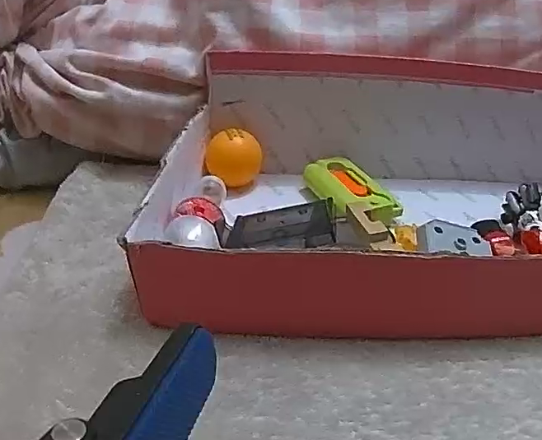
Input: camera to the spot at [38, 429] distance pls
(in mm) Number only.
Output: 188
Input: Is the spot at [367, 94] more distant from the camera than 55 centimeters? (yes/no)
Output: No
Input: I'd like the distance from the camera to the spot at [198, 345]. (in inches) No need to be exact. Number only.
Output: 4
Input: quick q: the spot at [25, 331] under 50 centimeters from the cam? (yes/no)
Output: Yes
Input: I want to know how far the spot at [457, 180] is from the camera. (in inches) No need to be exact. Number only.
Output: 14
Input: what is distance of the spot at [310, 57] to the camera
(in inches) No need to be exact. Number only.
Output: 13
